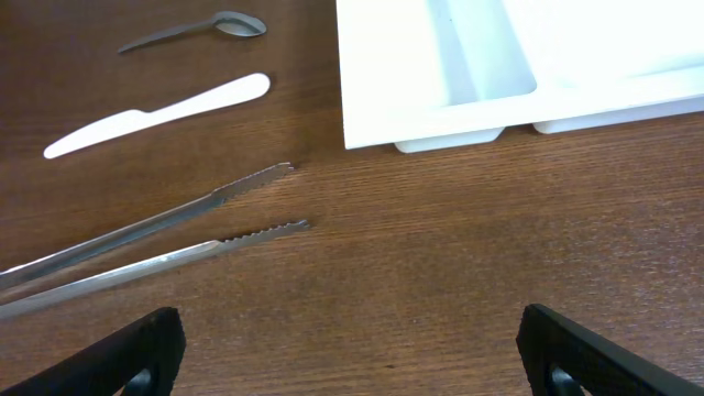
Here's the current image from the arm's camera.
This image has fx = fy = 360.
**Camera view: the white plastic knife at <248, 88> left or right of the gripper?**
left

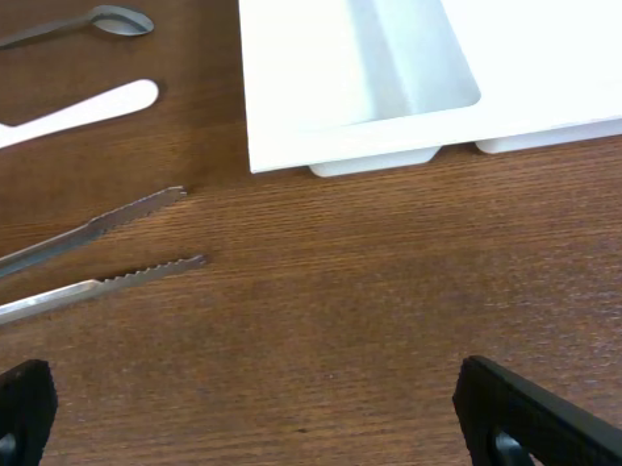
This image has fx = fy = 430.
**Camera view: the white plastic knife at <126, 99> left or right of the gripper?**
left

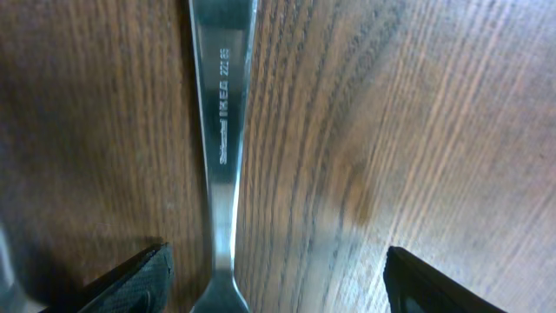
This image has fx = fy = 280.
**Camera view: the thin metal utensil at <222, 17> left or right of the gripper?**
left

